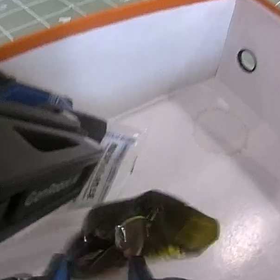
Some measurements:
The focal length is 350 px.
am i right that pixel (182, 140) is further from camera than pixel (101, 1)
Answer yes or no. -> no
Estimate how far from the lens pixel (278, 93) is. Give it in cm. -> ~30.6 centimetres
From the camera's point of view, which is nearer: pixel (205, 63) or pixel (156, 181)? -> pixel (156, 181)
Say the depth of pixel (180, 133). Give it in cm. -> ~32.0 centimetres
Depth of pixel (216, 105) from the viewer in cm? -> ~34.6 centimetres
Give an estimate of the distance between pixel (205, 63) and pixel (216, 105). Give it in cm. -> ~4.3 centimetres
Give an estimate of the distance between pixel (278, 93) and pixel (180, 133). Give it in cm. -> ~10.2 centimetres
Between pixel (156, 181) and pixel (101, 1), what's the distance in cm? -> ~29.7 centimetres
